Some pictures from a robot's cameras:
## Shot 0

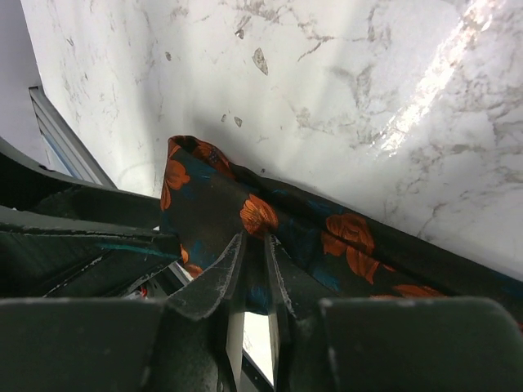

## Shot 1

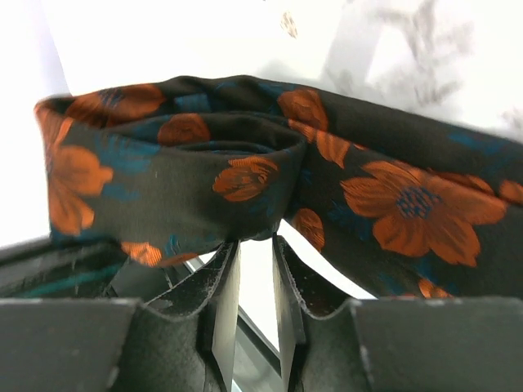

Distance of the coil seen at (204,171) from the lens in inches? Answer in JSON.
{"result_in": 4.1}
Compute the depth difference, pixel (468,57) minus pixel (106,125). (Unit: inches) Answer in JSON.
{"result_in": -1.4}
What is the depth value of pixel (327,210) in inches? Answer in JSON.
{"result_in": 4.8}
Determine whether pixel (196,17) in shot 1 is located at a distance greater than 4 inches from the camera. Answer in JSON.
{"result": true}
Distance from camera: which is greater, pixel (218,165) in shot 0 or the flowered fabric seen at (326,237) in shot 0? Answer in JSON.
{"result": "pixel (218,165) in shot 0"}
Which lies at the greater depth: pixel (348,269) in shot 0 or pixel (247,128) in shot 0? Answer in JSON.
{"result": "pixel (247,128) in shot 0"}
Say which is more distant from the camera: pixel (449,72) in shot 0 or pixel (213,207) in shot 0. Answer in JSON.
{"result": "pixel (213,207) in shot 0"}
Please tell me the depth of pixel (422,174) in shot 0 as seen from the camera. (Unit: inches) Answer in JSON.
{"result_in": 4.1}
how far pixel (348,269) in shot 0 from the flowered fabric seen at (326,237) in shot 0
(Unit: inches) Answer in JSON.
{"result_in": 0.6}
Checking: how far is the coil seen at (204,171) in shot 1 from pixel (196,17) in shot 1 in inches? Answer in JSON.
{"result_in": 3.7}
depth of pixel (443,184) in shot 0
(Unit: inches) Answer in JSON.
{"result_in": 4.0}
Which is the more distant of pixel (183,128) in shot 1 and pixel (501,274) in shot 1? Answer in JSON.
{"result": "pixel (183,128) in shot 1"}
